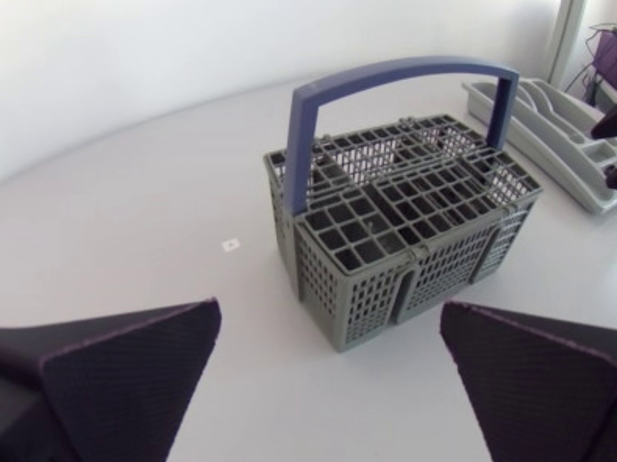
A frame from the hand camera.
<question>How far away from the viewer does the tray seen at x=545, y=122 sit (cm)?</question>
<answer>51.4 centimeters.</answer>
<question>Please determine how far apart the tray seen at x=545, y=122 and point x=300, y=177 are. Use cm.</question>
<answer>54.0 centimeters.</answer>
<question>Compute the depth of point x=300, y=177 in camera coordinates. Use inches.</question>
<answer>9.1 inches.</answer>
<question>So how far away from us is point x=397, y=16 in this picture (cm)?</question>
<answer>71.8 centimeters.</answer>
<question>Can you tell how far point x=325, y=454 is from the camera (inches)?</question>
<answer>9.4 inches.</answer>
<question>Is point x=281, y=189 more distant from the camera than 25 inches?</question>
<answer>No.</answer>
